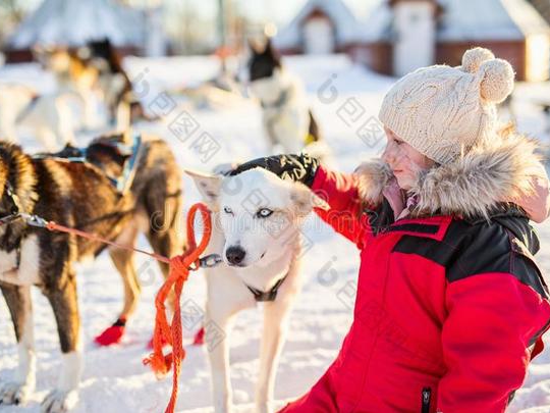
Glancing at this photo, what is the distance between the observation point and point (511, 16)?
63.0 feet

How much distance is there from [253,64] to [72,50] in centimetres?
683

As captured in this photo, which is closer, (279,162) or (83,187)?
(279,162)

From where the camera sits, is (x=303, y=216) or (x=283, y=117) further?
(x=283, y=117)

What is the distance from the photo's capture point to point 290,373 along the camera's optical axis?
2.88 meters

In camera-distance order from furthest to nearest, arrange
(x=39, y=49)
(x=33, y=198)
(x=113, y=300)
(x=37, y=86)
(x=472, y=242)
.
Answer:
(x=37, y=86) → (x=39, y=49) → (x=113, y=300) → (x=33, y=198) → (x=472, y=242)

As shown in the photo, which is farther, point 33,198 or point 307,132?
point 307,132

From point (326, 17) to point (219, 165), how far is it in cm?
2663

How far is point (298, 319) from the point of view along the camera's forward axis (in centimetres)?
349

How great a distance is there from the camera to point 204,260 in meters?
2.19

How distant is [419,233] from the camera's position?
1702 millimetres

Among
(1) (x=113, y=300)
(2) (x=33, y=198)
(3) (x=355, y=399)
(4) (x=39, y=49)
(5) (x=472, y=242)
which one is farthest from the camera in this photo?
(4) (x=39, y=49)

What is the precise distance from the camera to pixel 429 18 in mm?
19356

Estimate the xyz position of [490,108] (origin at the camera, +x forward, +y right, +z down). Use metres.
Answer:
(1.74, 0.69, -0.31)

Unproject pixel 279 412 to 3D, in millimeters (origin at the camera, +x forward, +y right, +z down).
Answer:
(2239, 19, 848)

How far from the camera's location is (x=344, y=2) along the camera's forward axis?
27.4 meters

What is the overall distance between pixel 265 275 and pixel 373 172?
0.60 meters

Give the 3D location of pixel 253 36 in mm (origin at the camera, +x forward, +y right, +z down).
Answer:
(7277, -294, -2280)

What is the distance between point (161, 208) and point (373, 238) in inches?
65.0

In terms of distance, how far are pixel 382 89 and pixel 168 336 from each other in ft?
51.4

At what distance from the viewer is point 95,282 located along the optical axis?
166 inches

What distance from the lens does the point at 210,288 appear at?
2.32 metres

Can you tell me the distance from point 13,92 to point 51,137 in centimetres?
88
